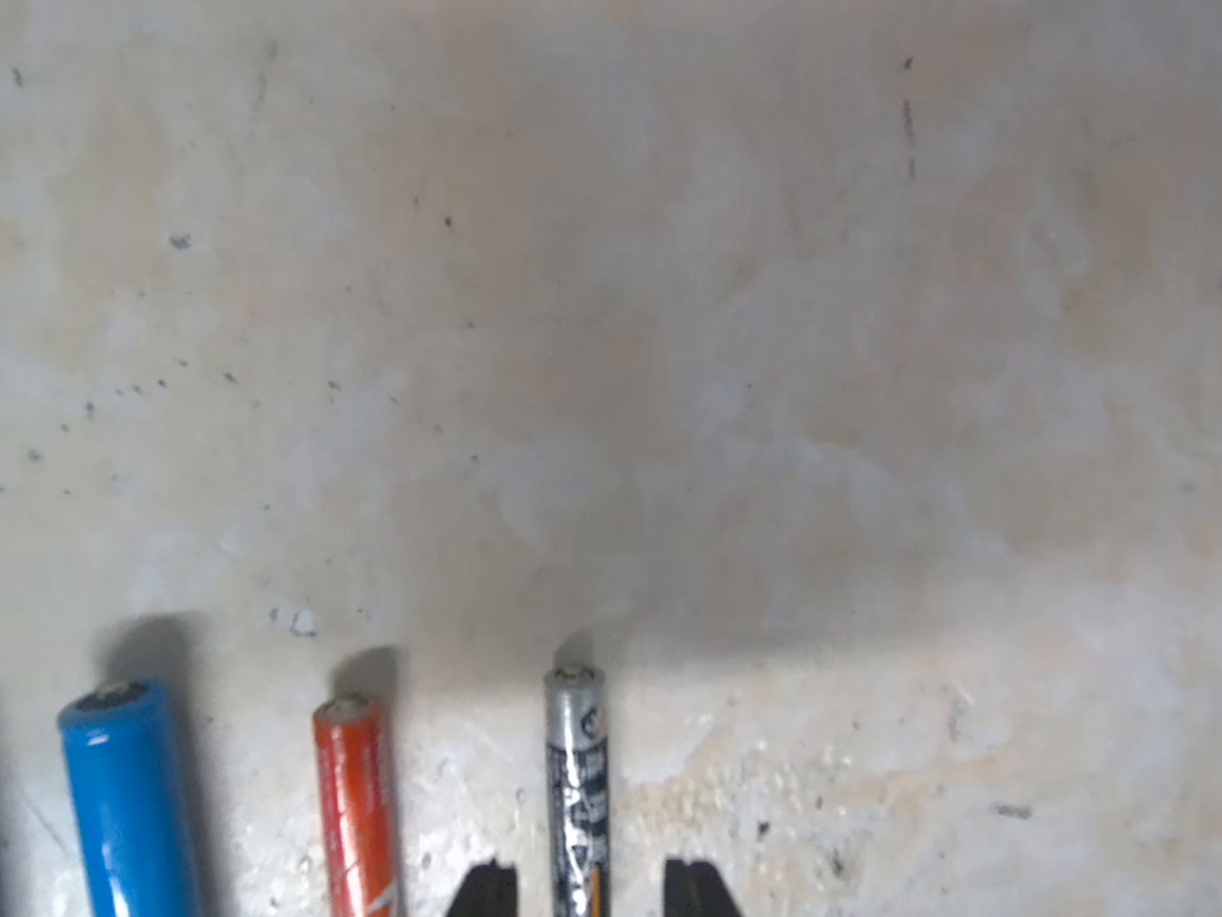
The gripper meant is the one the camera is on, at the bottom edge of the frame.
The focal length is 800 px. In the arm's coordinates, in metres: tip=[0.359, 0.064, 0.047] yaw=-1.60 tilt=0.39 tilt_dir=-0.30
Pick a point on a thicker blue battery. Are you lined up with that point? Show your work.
Thicker blue battery: at (118, 729)
Spot straight below the gripper: (534, 777)
Error right in the picture ≈ -0.058 m
Error up in the picture ≈ 0.014 m
Picture right, in the arm's axes = (cos(yaw), sin(yaw)) = (cos(-1.60), sin(-1.60)) = (-0.029, -1.000)
Picture up, in the arm's axes = (-sin(yaw), cos(yaw)) = (1.000, -0.029)
Move = error right * picture right + error up * picture up = -0.058 * (-0.029, -1.000) + 0.014 * (1.000, -0.029) = (0.016, 0.058) m
New position = tip + move = (0.359, 0.064) + (0.016, 0.058) = (0.375, 0.122) m
Length of the move = sqrt(0.016^2 + 0.058^2) = 0.060 m
Lined up (within 0.02 m)? 0.060 >= 0.02, so no
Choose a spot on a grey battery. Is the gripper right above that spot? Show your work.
Grey battery: at (576, 685)
Spot straight below the gripper: (534, 777)
Error right in the picture ≈ 0.007 m
Error up in the picture ≈ 0.015 m
Picture right, in the arm's axes = (cos(yaw), sin(yaw)) = (cos(-1.60), sin(-1.60)) = (-0.029, -1.000)
Picture up, in the arm's axes = (-sin(yaw), cos(yaw)) = (1.000, -0.029)
Move = error right * picture right + error up * picture up = 0.007 * (-0.029, -1.000) + 0.015 * (1.000, -0.029) = (0.015, -0.007) m
New position = tip + move = (0.359, 0.064) + (0.015, -0.007) = (0.374, 0.057) m
Length of the move = sqrt(0.015^2 + (-0.007)^2) = 0.017 m
Lined up (within 0.02 m)? 0.017 < 0.02, so yes
